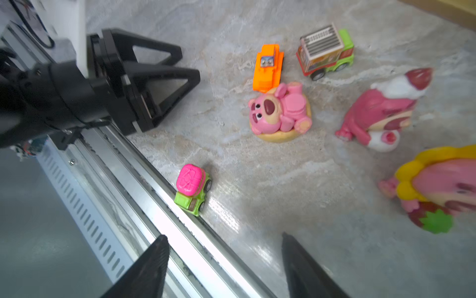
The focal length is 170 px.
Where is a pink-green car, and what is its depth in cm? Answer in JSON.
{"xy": [194, 181], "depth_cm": 16.7}
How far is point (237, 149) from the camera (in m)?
0.194
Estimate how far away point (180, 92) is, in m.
0.196
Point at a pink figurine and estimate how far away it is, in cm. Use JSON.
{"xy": [379, 114], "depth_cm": 11.7}
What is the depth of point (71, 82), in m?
0.155
